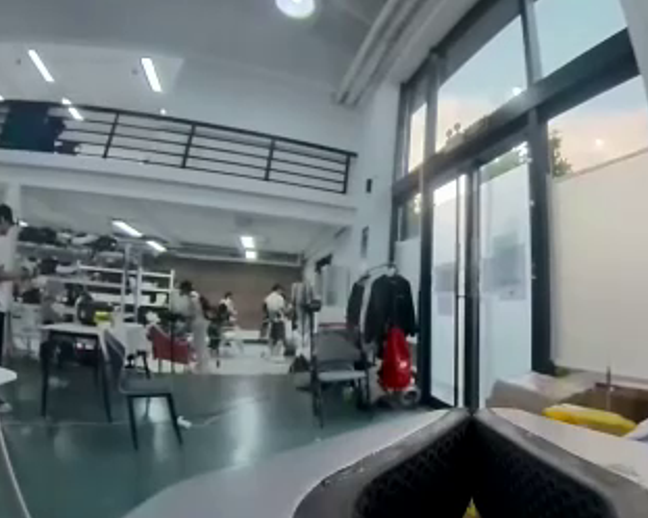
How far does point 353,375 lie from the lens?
2954 millimetres

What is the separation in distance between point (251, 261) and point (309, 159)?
2922 millimetres

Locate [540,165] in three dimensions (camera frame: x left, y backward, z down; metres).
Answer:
(-1.443, -1.781, -0.679)

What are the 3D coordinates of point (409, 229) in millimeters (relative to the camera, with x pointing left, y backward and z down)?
(-1067, -3994, -379)

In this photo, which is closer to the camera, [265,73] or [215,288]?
[265,73]

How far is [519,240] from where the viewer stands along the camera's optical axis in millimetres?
1968

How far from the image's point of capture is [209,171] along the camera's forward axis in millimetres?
5208

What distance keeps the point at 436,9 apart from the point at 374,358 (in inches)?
168.60

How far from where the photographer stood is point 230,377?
15.734 feet

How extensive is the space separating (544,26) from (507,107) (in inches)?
34.68

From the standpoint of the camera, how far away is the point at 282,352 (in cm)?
689.2

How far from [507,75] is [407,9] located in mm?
2247

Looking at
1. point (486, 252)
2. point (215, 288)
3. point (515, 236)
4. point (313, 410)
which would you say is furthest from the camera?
point (215, 288)

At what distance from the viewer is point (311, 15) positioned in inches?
189.27

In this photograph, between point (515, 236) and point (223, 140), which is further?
point (223, 140)

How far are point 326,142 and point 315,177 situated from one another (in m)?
0.714

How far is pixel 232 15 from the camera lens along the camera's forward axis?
201.80 inches

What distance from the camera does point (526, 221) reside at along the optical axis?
191.6 cm

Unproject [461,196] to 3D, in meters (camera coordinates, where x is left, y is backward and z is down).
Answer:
(-1.238, -2.727, -0.597)

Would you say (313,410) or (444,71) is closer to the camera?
(313,410)

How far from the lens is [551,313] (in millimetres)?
1636

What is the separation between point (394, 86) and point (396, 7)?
4.475 ft

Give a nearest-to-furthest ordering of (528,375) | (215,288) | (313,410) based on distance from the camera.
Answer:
(528,375) → (313,410) → (215,288)
